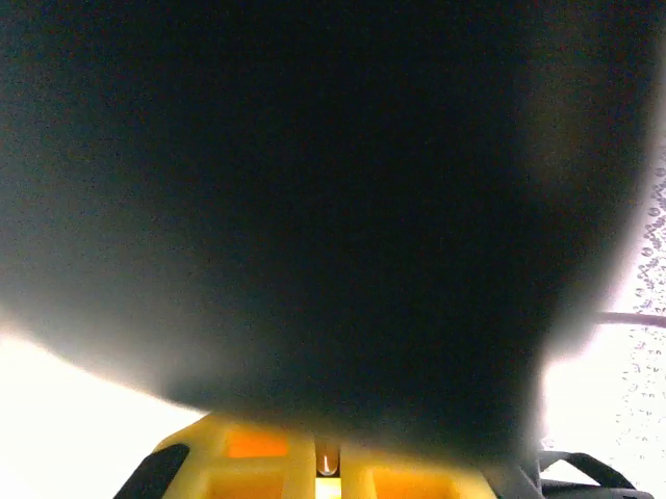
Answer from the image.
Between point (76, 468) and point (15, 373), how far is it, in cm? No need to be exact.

4 cm.

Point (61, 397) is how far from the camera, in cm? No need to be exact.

10 cm.

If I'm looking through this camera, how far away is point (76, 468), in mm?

106 mm.

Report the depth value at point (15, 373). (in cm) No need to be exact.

9 cm.

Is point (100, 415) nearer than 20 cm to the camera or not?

Yes.

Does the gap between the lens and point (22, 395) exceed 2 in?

Yes.

